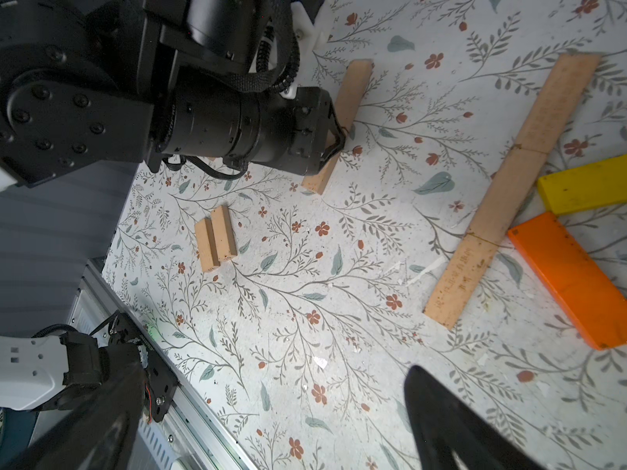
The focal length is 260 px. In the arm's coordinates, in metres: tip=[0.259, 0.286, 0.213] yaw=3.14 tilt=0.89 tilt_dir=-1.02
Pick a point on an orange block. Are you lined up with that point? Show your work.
Orange block: at (560, 266)
Where the gripper would land if it went straight down: (387, 334)
Offset right in the picture ≈ 0.127 m
Offset up in the picture ≈ 0.051 m
Picture right, in the arm's axes = (cos(yaw), sin(yaw)) = (cos(3.14), sin(3.14)) = (-1.000, 0.002)
Picture up, in the arm's axes = (-sin(yaw), cos(yaw)) = (-0.002, -1.000)
Move = offset right × picture right + offset up × picture up = 0.127 × (-1.000, 0.002) + 0.051 × (-0.002, -1.000) = (-0.127, -0.051) m
Target = tip + move = (0.259, 0.286) + (-0.127, -0.051) = (0.132, 0.235) m
Length of the move = √((-0.127)² + (-0.051)²) = 0.137 m
Lined up (within 0.02 m)? 0.137 ≥ 0.02, so no
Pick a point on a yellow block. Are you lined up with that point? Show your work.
Yellow block: at (586, 185)
Where the gripper would land if it went straight down: (387, 334)
Offset right in the picture ≈ 0.150 m
Offset up in the picture ≈ 0.104 m
Picture right, in the arm's axes = (cos(yaw), sin(yaw)) = (cos(3.14), sin(3.14)) = (-1.000, 0.002)
Picture up, in the arm's axes = (-sin(yaw), cos(yaw)) = (-0.002, -1.000)
Move = offset right × picture right + offset up × picture up = 0.150 × (-1.000, 0.002) + 0.104 × (-0.002, -1.000) = (-0.150, -0.104) m
Target = tip + move = (0.259, 0.286) + (-0.150, -0.104) = (0.109, 0.182) m
Length of the move = √((-0.150)² + (-0.104)²) = 0.183 m
Lined up (within 0.02 m)? 0.183 ≥ 0.02, so no
